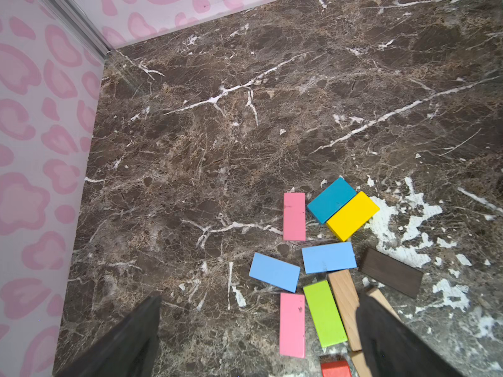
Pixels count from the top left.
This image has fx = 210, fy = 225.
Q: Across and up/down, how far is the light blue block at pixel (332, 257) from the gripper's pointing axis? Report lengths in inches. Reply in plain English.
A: To line the gripper up with the light blue block at pixel (332, 257) in its own frame, it should move 3.6 inches to the right and 3.9 inches down.
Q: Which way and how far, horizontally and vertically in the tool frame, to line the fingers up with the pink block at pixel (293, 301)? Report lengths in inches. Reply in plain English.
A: The in-plane displacement from the gripper axis to the pink block at pixel (293, 301) amounts to 1.6 inches to the right and 5.4 inches down.
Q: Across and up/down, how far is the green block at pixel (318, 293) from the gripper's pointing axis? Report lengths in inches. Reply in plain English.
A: The sideways and vertical offset from the gripper's axis to the green block at pixel (318, 293) is 2.8 inches to the right and 5.0 inches down.
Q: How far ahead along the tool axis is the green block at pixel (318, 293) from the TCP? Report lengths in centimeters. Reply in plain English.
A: To be level with the green block at pixel (318, 293), the gripper must still advance 10.6 centimeters.
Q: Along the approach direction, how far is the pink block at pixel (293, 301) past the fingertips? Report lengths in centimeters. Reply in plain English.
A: Ignoring sideways offset, the pink block at pixel (293, 301) is ahead of the fingertips along the gripper's pointing direction by 10.4 centimeters.
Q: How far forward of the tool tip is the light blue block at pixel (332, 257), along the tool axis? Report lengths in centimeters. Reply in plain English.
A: Only counting the approach direction, the light blue block at pixel (332, 257) is forward of the fingertip plane by 13.1 centimeters.
